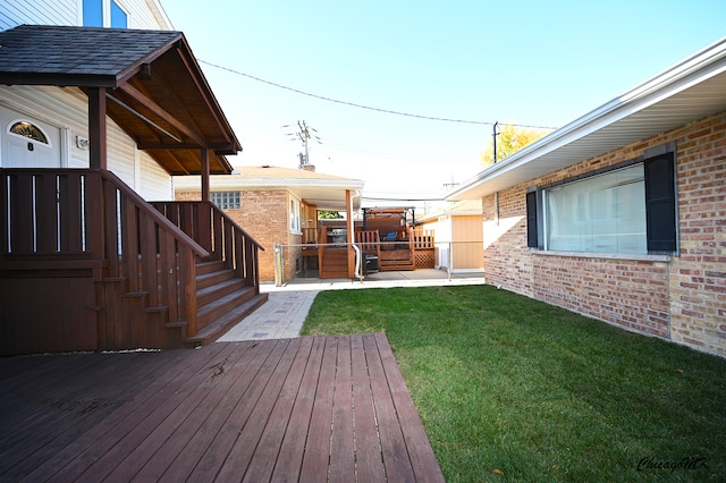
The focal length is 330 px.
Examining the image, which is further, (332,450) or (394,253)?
(394,253)

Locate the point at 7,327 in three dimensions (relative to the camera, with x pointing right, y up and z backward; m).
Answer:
(-3.72, -0.89, -3.50)

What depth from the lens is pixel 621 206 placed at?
4.67 metres

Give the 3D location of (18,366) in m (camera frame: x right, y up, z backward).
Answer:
(-3.33, -1.21, -3.24)

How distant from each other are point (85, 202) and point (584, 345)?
5644mm

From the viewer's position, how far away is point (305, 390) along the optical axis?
2.68m

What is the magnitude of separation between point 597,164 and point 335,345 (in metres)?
4.57

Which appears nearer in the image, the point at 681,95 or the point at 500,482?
the point at 500,482

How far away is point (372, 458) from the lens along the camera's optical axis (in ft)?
5.91

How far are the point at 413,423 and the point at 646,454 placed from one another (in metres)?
1.26

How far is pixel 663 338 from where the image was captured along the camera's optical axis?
3.95m

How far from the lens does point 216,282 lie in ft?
18.6

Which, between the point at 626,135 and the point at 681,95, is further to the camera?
the point at 626,135

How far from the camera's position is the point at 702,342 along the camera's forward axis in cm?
349

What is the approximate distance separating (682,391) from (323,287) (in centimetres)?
751

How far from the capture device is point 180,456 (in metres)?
1.84

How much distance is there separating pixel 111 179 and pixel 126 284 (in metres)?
1.15

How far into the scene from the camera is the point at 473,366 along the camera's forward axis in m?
3.12

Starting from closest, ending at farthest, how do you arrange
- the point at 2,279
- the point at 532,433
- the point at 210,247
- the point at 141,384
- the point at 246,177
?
the point at 532,433, the point at 141,384, the point at 2,279, the point at 210,247, the point at 246,177

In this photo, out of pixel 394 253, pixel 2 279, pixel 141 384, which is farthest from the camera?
pixel 394 253

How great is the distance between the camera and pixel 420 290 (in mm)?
8047

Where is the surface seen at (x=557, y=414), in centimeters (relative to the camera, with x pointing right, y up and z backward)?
(131, -117, -226)

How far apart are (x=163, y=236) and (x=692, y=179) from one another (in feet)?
19.1
